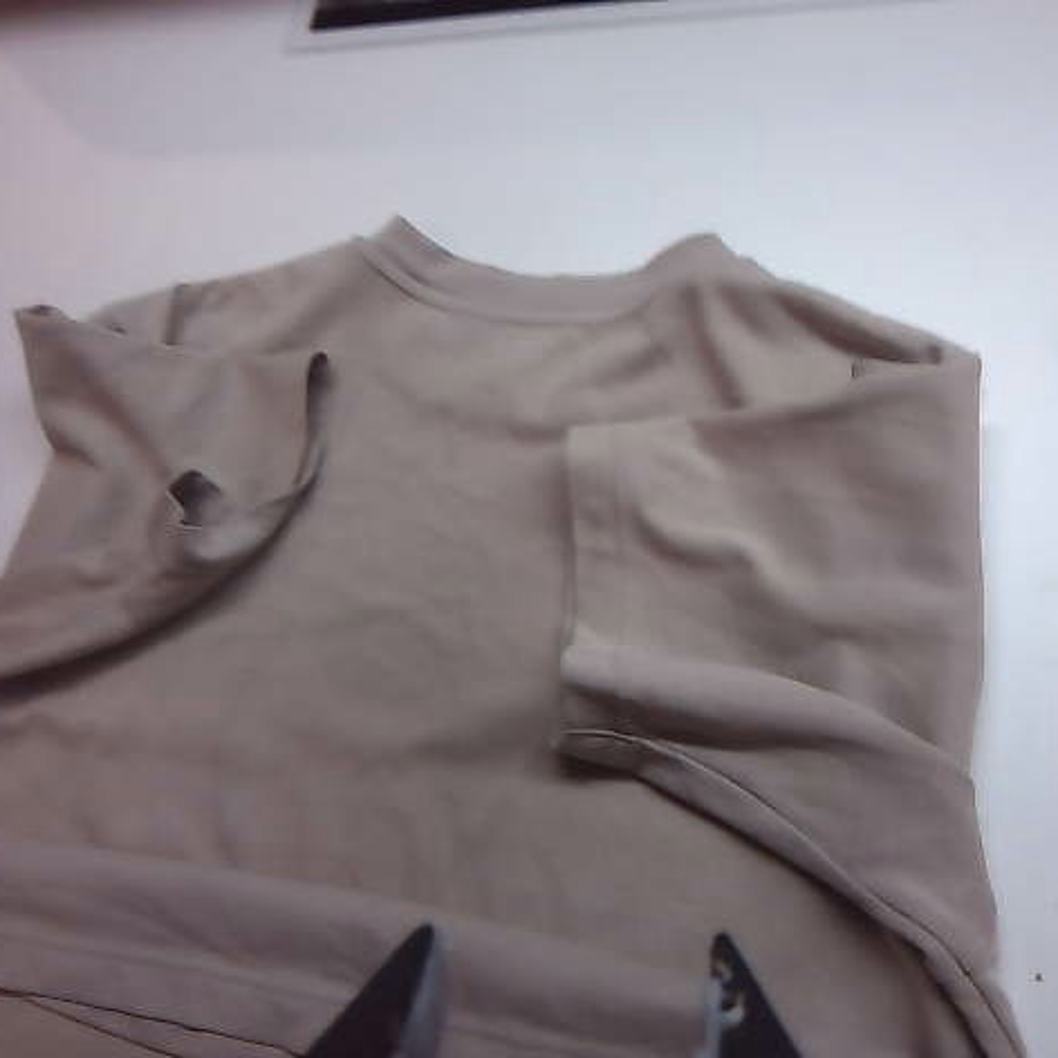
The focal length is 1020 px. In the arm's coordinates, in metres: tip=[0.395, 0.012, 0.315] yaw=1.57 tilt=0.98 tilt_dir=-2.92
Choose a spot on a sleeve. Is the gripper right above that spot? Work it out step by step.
Sleeve: pixel (772, 660)
Going straight down, the gripper lands at: (893, 956)
Gap right in the picture ~ -0.039 m
Gap up in the picture ~ 0.102 m
Picture right, in the arm's axes = (cos(yaw), sin(yaw)) = (cos(1.57), sin(1.57)) = (0.001, 1.000)
Picture up, in the arm's axes = (-sin(yaw), cos(yaw)) = (-1.000, 0.001)
Move = gap right * picture right + gap up * picture up = -0.039 * (0.001, 1.000) + 0.102 * (-1.000, 0.001) = (-0.102, -0.039) m
Goal = tip + move = (0.395, 0.012) + (-0.102, -0.039) = (0.293, -0.027) m
Length of the move = sqrt((-0.102)**2 + (-0.039)**2) = 0.109 m
Lined up (within 0.02 m)? 0.109 >= 0.02, so no
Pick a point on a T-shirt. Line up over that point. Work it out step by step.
T-shirt: pixel (527, 615)
Going straight down, the gripper lands at: (893, 956)
Gap right in the picture ~ -0.141 m
Gap up in the picture ~ 0.127 m
Picture right, in the arm's axes = (cos(yaw), sin(yaw)) = (cos(1.57), sin(1.57)) = (0.001, 1.000)
Picture up, in the arm's axes = (-sin(yaw), cos(yaw)) = (-1.000, 0.001)
Move = gap right * picture right + gap up * picture up = -0.141 * (0.001, 1.000) + 0.127 * (-1.000, 0.001) = (-0.127, -0.141) m
Goal = tip + move = (0.395, 0.012) + (-0.127, -0.141) = (0.268, -0.129) m
Length of the move = sqrt((-0.127)**2 + (-0.141)**2) = 0.190 m
Already lined up (within 0.02 m)? 0.190 >= 0.02, so no
